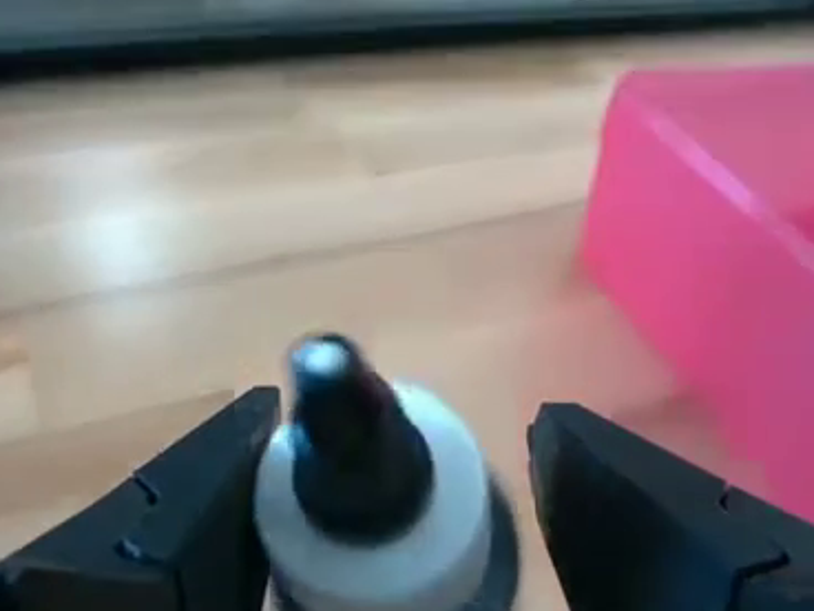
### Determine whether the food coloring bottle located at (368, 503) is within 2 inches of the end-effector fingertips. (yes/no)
yes

